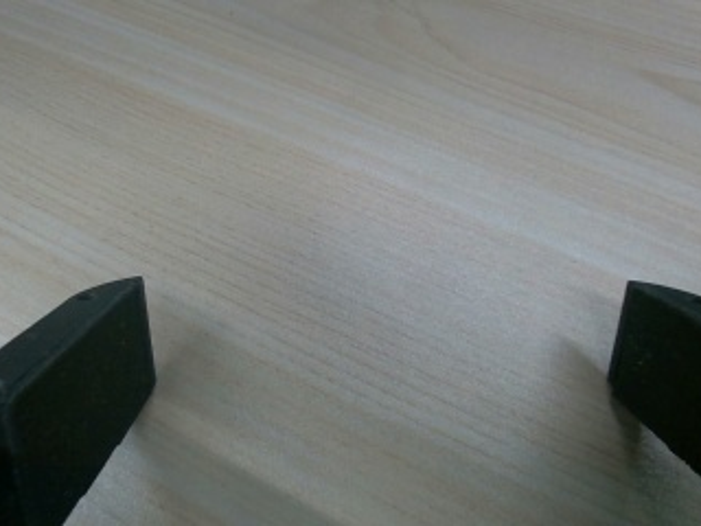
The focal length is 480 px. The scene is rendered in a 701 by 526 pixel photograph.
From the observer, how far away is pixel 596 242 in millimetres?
93

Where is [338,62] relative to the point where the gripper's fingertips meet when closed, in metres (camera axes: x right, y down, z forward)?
(-0.008, -0.055, 0.003)

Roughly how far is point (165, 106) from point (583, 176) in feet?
0.305

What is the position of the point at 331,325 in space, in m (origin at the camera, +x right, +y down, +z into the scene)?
(-0.003, 0.011, 0.083)

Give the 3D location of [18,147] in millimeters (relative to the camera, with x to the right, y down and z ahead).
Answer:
(-72, -25, 100)

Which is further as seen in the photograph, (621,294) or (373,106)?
(373,106)

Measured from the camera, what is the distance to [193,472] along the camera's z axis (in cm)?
7.1

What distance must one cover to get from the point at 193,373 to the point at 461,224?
5.6cm

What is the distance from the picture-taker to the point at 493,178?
10.0cm

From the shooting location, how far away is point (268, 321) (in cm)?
8.3

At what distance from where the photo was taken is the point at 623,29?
12.4 cm

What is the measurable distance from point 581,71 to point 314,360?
9.5cm

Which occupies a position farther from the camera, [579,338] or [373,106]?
[373,106]

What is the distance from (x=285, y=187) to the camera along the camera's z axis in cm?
9.7

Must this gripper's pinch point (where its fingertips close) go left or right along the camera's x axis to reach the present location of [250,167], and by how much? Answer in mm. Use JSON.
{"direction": "left", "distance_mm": 26}

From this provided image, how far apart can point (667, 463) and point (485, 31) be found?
0.338ft

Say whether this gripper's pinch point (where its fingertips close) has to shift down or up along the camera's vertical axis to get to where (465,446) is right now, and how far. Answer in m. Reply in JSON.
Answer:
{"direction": "down", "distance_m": 0.022}

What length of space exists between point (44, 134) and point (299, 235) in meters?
0.063

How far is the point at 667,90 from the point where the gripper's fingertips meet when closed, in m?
0.084

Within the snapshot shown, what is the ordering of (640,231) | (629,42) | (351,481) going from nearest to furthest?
(351,481), (640,231), (629,42)

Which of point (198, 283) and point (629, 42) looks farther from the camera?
point (629, 42)

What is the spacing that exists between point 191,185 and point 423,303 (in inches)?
2.06

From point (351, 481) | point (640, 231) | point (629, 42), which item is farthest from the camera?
point (629, 42)

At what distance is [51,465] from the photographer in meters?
0.049

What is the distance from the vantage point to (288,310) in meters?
0.084

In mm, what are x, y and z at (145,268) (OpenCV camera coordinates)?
(-38, 1, 87)

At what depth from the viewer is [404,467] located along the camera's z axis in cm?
7.3
